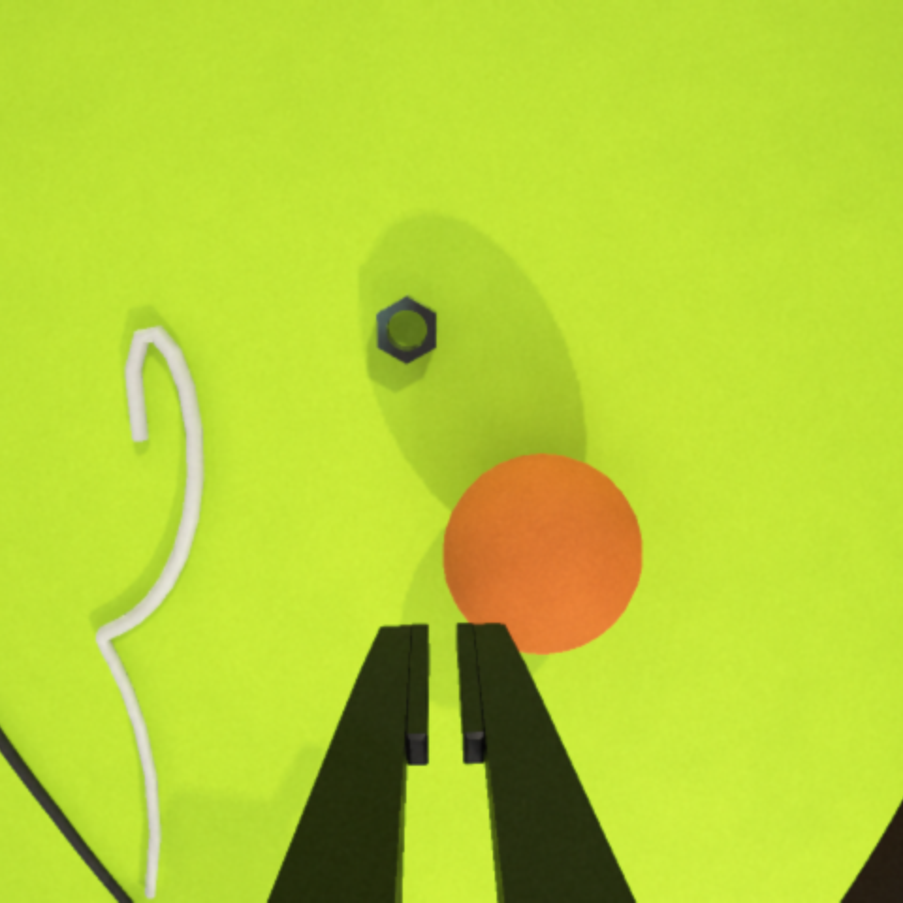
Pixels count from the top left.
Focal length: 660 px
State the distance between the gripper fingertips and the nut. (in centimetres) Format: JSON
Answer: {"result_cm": 7.4}
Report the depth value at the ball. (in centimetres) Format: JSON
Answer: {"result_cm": 11.7}
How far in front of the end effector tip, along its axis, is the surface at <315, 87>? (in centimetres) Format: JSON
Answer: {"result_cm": 7.1}
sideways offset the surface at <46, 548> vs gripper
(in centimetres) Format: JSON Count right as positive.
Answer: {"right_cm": -11.2}
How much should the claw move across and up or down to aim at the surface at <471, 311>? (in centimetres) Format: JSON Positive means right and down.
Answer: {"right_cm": 0.7, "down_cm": -3.7}
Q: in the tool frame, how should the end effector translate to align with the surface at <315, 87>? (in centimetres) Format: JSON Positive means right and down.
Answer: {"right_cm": -2.7, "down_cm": -8.9}
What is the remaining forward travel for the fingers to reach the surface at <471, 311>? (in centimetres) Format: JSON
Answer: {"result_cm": 7.2}
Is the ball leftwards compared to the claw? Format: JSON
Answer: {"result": false}
